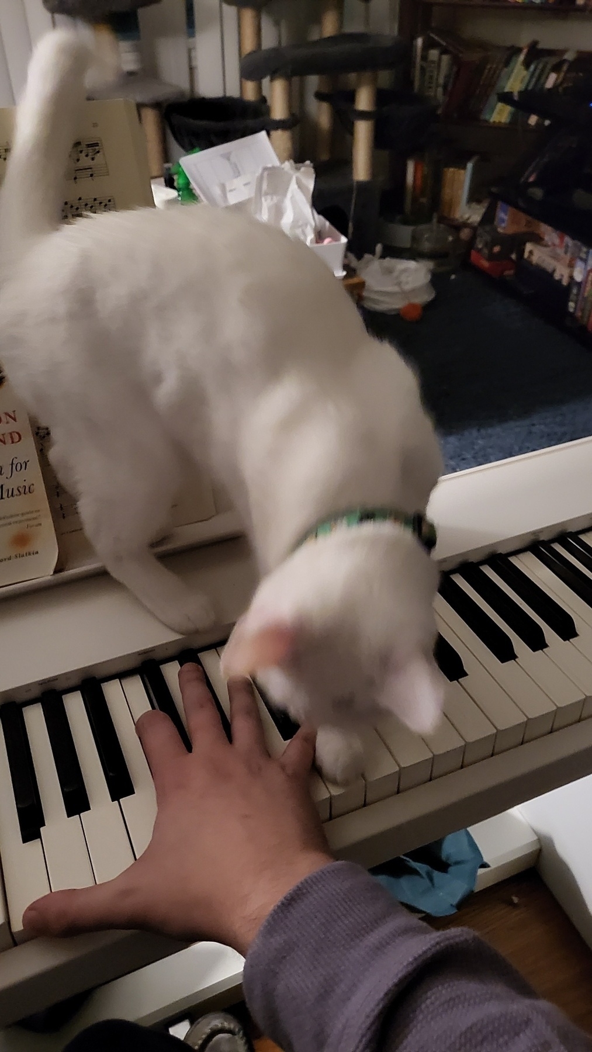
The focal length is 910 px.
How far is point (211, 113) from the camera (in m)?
0.953
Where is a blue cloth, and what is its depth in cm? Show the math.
Pixel: (435, 874)
Endpoints: (387, 890), (481, 857)
Size in the image = sqrt((481 - 387)^2 + (890 - 857)^2) = 100 px
Real size: about 10.8 cm
Distance = focal length * real size / size in the image = 910 * 10.8 / 100 = 98.3 cm
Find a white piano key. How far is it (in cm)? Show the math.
Pixel: (99, 799)
Endpoints: (73, 690), (116, 875)
Size in the image = sqrt((116 - 73)^2 + (875 - 690)^2) = 190 px
Real size: about 12.9 cm
Distance = focal length * real size / size in the image = 910 * 12.9 / 190 = 61.8 cm
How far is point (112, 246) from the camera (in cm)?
66.3
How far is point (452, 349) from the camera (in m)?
0.937
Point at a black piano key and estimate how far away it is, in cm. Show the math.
Pixel: (106, 741)
Endpoints: (89, 678), (123, 798)
Size in the image = sqrt((123 - 89)^2 + (798 - 678)^2) = 125 px
Real size: about 8.9 cm
Distance = focal length * real size / size in the image = 910 * 8.9 / 125 = 64.8 cm
